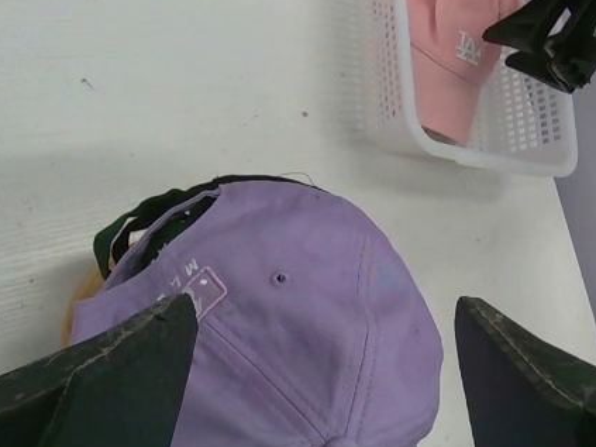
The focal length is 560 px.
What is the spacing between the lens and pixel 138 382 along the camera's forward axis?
4.38 inches

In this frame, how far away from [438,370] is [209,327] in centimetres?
10.7

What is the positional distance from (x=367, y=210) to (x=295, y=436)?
0.405 m

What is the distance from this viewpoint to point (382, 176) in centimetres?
61.2

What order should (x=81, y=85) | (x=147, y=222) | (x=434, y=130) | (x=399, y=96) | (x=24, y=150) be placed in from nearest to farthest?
(x=147, y=222) → (x=24, y=150) → (x=81, y=85) → (x=399, y=96) → (x=434, y=130)

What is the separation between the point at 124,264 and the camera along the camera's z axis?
0.270 metres

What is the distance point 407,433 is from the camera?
22.1cm

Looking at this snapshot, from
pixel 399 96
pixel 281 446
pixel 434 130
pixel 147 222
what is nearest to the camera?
pixel 281 446

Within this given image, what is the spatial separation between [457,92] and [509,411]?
22.51 inches

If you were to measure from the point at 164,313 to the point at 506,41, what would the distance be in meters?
0.534

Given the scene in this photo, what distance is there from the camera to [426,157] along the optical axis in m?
0.652

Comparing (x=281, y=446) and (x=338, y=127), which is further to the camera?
(x=338, y=127)

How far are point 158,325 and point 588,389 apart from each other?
86mm

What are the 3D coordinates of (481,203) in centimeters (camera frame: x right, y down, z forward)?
(23.2, -2.5, 68.7)

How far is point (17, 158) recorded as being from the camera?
43.4 cm

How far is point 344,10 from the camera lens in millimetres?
630

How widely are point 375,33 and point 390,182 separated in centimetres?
15.9

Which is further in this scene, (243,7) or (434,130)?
(434,130)

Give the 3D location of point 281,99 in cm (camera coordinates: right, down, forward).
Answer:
(-1.6, -12.4, 56.4)

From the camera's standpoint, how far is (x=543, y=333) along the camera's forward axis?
703 millimetres

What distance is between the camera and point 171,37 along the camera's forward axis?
517 mm

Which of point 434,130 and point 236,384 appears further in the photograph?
point 434,130

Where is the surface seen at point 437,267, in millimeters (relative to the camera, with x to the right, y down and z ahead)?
(162, 51, 629)
